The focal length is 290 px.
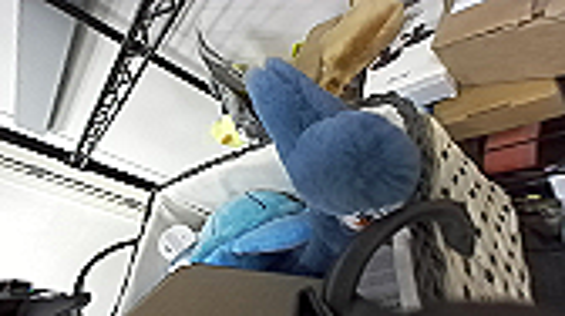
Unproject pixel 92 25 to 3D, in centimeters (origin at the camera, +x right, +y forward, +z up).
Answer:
(-40.7, 65.3, 30.4)

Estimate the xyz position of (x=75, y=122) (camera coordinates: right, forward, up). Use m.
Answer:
(-0.758, 1.114, 0.145)

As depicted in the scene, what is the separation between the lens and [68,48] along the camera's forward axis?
2.518 ft

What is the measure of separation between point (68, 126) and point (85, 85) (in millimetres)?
352

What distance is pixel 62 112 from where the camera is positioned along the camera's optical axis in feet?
3.47

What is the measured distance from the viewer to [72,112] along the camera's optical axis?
104.7 cm

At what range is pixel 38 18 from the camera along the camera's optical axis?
71.1cm

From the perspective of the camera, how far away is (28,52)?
2.702 feet

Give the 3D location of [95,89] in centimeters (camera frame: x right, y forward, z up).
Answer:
(-55.2, 90.5, 22.2)

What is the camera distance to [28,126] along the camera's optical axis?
1.21 meters

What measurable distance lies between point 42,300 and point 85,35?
0.64m

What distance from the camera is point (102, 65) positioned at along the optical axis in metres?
0.80

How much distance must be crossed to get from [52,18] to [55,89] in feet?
1.02

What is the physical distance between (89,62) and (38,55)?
170mm

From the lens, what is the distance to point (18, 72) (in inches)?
35.95

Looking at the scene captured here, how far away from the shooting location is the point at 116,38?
26.72 inches
